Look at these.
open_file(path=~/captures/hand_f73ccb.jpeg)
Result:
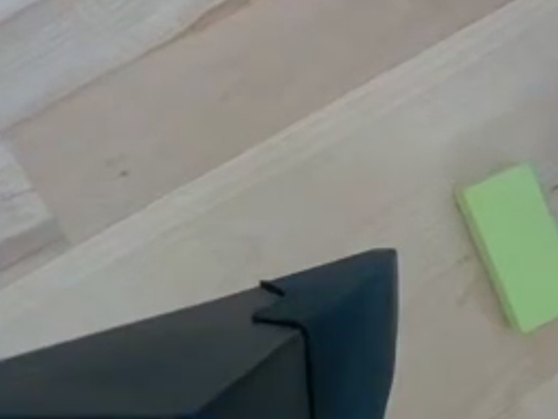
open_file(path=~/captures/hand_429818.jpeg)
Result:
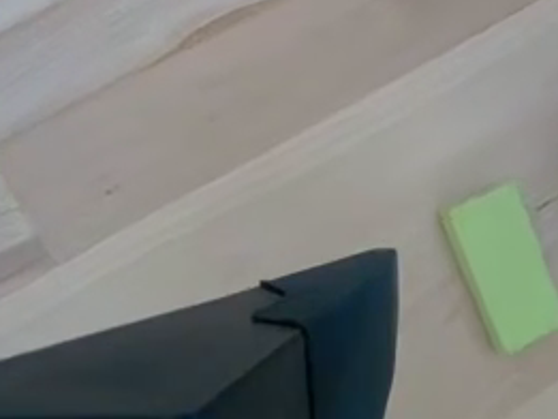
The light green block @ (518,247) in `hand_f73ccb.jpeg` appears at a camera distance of 25 cm.
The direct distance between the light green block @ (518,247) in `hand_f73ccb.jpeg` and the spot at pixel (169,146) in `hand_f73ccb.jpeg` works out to 13 cm.
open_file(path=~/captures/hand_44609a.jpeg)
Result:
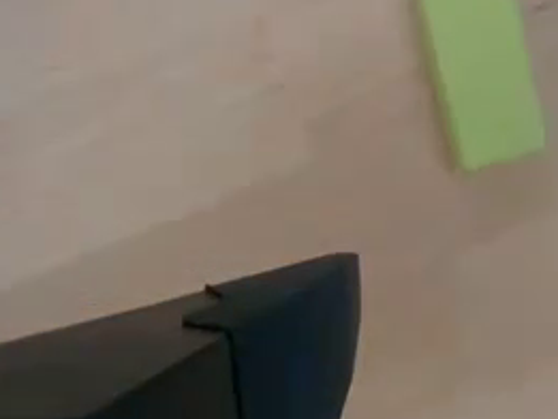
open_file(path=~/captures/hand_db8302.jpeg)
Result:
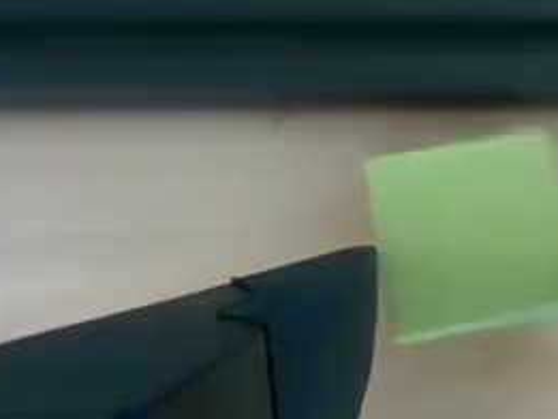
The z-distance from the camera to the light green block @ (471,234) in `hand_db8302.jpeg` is 11 cm.
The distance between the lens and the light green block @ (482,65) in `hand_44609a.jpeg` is 20 cm.
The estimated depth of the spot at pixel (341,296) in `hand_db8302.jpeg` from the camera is 9 cm.
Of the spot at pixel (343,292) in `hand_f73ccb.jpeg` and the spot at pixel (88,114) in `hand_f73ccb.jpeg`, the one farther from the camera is the spot at pixel (88,114) in `hand_f73ccb.jpeg`.
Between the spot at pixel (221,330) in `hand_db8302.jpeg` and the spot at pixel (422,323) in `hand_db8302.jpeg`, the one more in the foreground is the spot at pixel (221,330) in `hand_db8302.jpeg`.
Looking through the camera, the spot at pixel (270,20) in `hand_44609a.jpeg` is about 22 cm away.
